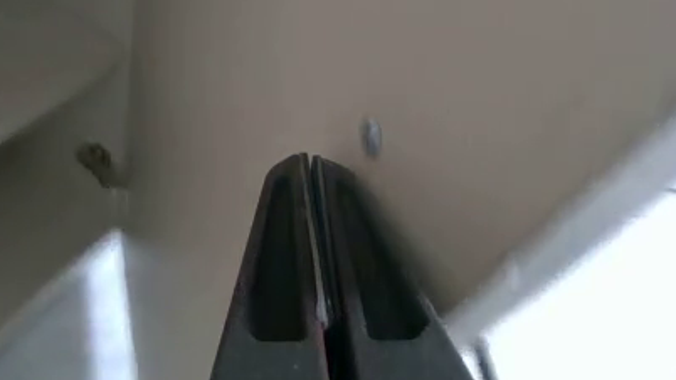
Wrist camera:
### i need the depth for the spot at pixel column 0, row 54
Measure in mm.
446

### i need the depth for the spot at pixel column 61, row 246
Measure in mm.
639

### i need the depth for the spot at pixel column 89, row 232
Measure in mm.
664

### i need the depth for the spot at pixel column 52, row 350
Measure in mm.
674

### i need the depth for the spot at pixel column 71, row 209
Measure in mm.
665

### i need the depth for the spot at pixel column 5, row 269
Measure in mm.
593

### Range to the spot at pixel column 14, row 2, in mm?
487

